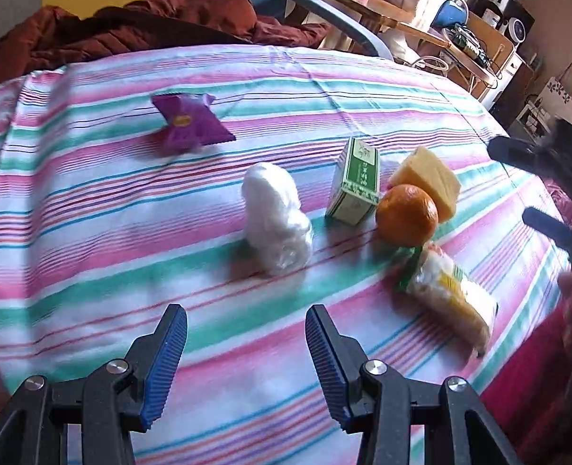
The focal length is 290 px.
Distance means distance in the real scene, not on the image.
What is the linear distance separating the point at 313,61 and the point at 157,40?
24.3 centimetres

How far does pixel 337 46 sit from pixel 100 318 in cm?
166.1

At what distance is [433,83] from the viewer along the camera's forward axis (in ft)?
1.666

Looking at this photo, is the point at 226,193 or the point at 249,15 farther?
the point at 249,15

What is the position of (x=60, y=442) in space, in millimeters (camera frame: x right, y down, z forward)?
(-58, 58, 45)

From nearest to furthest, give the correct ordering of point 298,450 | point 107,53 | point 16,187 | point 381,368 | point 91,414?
point 91,414, point 381,368, point 298,450, point 16,187, point 107,53

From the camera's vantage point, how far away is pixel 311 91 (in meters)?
0.320

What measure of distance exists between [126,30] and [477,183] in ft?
1.852

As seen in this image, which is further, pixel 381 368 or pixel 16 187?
pixel 16 187

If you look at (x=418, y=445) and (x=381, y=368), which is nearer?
(x=381, y=368)

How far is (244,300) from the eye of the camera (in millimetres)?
168

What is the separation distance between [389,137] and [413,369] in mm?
249

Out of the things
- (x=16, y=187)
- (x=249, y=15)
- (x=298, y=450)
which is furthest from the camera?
(x=249, y=15)

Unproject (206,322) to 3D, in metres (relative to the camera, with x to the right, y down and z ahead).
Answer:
(-0.044, 0.051, 0.154)

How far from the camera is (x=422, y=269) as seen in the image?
202 millimetres

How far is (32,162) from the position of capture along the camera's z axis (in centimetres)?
17.7

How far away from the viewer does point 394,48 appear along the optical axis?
0.898 meters

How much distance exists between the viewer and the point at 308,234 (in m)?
0.178

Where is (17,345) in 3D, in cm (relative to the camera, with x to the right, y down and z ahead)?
(-15.9, 7.1, 10.9)

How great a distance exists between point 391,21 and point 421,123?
655 millimetres

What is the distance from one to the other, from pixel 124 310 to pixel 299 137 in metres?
0.210

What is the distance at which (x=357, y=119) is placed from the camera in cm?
31.6

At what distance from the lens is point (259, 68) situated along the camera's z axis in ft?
1.043
